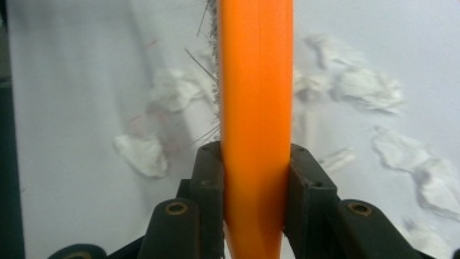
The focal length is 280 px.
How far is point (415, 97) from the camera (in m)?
0.266
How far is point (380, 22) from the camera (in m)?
0.304
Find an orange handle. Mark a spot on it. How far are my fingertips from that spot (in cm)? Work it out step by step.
Where the fingertips would meet: at (247, 170), depth: about 11.2 cm
Orange handle: at (254, 19), depth: about 7.8 cm
Ahead = object depth - fingertip depth = 7.8 - 11.2 = -3.4 cm
Right of the fingertips: about -0.1 cm
Down from the fingertips: about -4.5 cm
Distance = sqrt(ahead^2 + right^2 + down^2) = sqrt((-3.4)^2 + (-0.1)^2 + (-4.5)^2) = 5.6 cm
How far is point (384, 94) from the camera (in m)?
0.261
